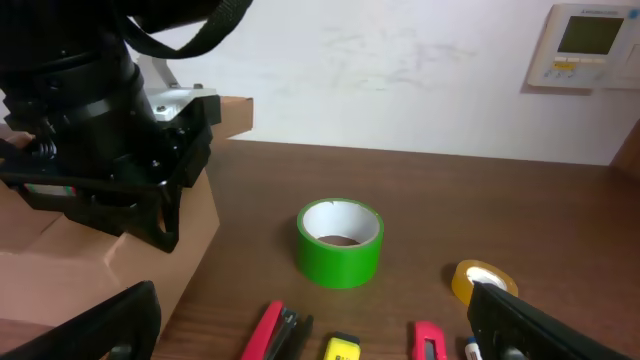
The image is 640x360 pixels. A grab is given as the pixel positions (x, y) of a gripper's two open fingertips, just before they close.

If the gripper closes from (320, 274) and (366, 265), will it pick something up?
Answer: No

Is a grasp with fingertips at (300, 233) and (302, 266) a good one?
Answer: No

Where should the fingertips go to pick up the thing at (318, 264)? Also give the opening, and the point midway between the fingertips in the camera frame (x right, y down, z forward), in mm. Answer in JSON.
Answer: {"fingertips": [[274, 241], [333, 239]], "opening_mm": 64, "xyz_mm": [-14, 66, 348]}

